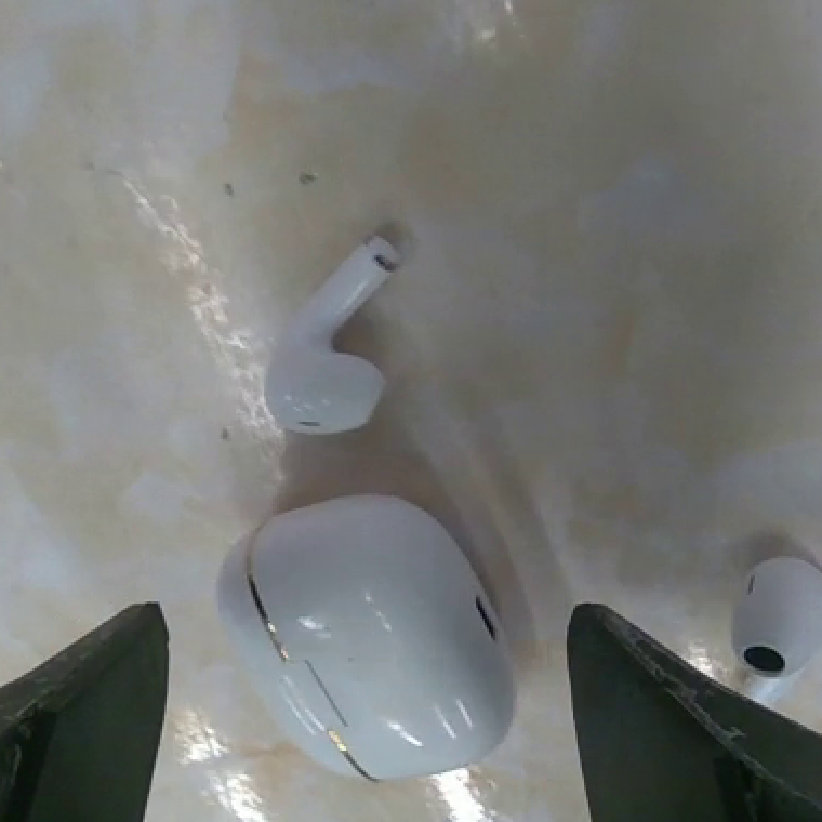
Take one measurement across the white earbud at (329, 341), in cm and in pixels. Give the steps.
Real size ~ 2.7 cm
Edges: (318, 434), (339, 269)
Size in the image = sqrt((339 - 318)**2 + (434 - 269)**2) = 166 px
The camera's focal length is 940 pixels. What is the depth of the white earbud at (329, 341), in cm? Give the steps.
Depth = focal length * real size / size in the image = 940 * 2.7 / 166 = 15.3 cm
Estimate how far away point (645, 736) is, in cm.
10.6
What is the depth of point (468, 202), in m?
0.133
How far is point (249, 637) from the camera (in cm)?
15.4
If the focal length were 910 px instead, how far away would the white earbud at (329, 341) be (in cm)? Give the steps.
Depth = focal length * real size / size in the image = 910 * 2.7 / 166 = 14.8 cm
